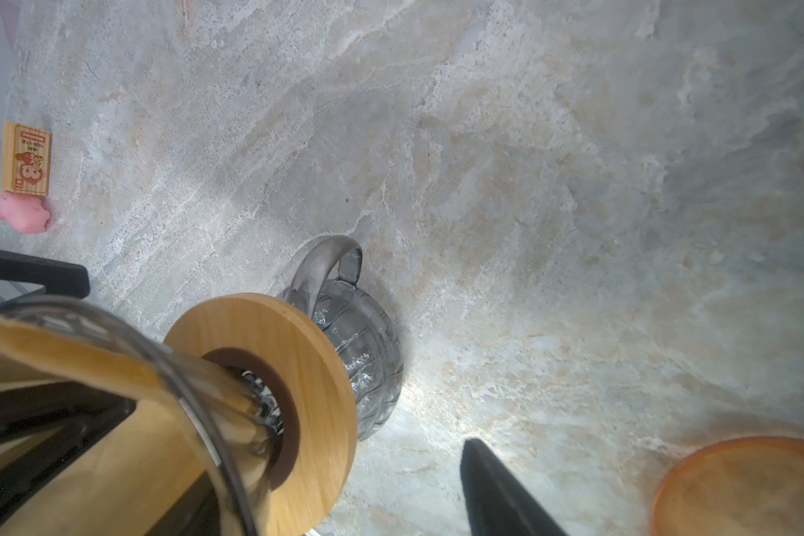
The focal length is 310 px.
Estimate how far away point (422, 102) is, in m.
0.203
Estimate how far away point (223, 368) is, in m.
0.132
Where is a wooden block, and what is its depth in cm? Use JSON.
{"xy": [26, 142], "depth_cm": 29.9}
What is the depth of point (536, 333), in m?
0.193
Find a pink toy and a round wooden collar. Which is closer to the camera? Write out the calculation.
Pink toy: at (20, 207), depth ≈ 30.7 cm
Round wooden collar: at (252, 323), depth ≈ 12.6 cm
Compare the depths: 12.6 < 30.7
Answer: round wooden collar
